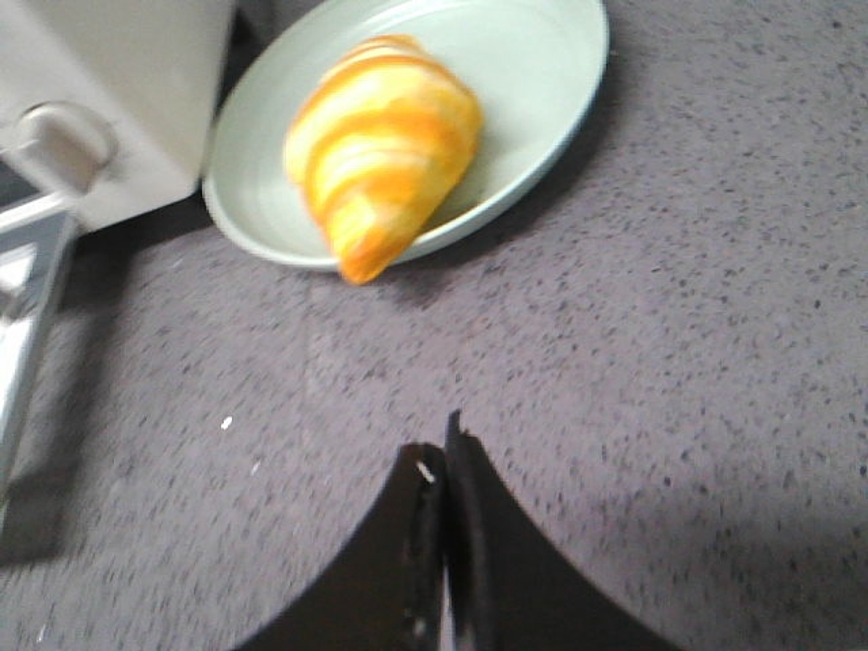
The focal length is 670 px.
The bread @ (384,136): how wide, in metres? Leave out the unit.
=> 0.077
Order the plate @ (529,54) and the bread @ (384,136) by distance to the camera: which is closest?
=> bread
